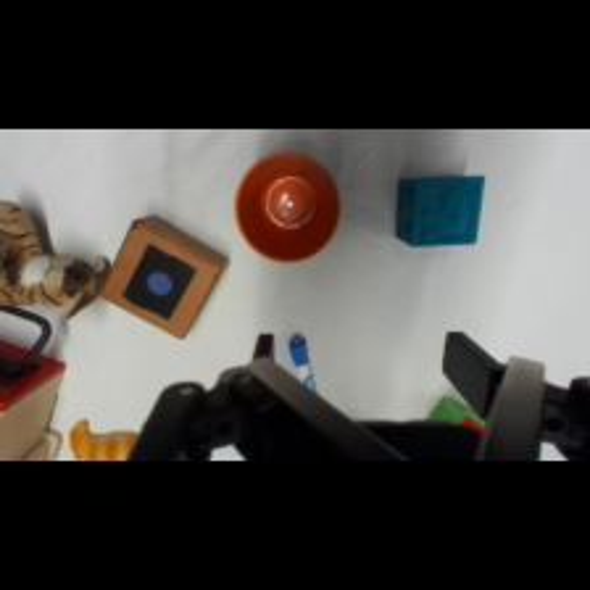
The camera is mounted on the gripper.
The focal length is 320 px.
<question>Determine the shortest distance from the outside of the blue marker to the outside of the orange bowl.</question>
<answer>10.4cm.</answer>
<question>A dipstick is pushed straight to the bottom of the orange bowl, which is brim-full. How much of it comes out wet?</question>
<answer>7.6cm.</answer>
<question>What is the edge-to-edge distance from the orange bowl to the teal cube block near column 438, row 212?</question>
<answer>6.5cm.</answer>
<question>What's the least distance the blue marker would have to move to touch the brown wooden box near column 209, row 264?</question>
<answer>9.9cm.</answer>
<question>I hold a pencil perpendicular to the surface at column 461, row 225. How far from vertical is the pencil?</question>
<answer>3 deg.</answer>
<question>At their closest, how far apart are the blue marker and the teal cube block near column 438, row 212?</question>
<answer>14.0cm.</answer>
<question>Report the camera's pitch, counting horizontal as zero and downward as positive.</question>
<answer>73 deg.</answer>
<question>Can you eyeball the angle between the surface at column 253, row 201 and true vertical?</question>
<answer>8 deg.</answer>
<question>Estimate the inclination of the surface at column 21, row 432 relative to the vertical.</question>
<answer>1 deg.</answer>
